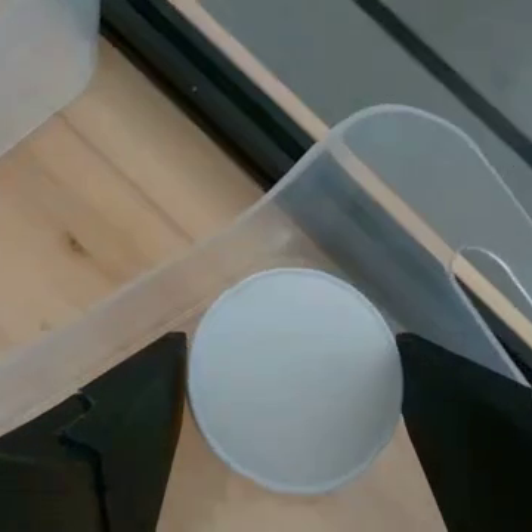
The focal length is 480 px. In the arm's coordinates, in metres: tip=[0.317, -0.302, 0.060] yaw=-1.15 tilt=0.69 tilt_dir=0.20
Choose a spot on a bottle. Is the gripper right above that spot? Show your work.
Bottle: at (293, 376)
Where the gripper would land: (297, 350)
Gap right in the image: about -0.003 m
Gap up in the image: about -0.007 m
Image right, in the arm's axes = (cos(yaw), sin(yaw)) = (cos(-1.15), sin(-1.15)) = (0.408, -0.913)
Image up, in the arm's axes = (-sin(yaw), cos(yaw)) = (0.913, 0.408)
Move = gap right * image right + gap up * image up = -0.003 * (0.408, -0.913) + (-0.007) * (0.913, 0.408) = (-0.008, 0.000) m
New position = tip + move = (0.317, -0.302) + (-0.008, 0.000) = (0.309, -0.302) m
Length of the move = sqrt((-0.008)^2 + 0.000^2) = 0.008 m
Lined up (within 0.02 m)? 0.008 < 0.02, so yes
